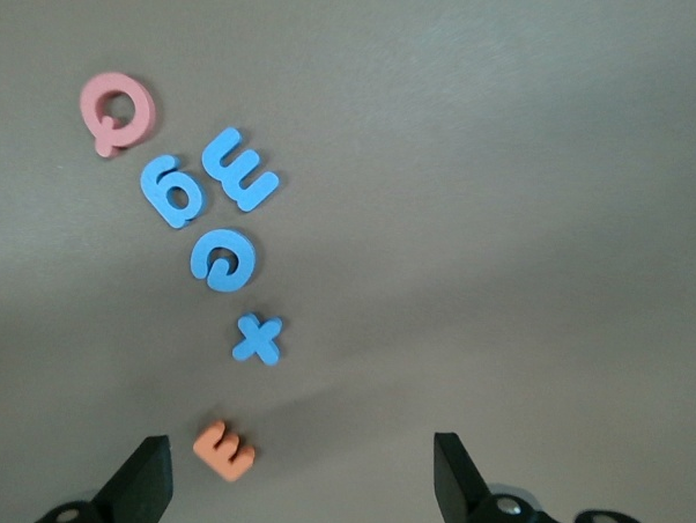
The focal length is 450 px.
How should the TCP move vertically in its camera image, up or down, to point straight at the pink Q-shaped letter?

up

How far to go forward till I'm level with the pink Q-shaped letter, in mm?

approximately 62 millimeters

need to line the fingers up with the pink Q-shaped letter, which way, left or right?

left

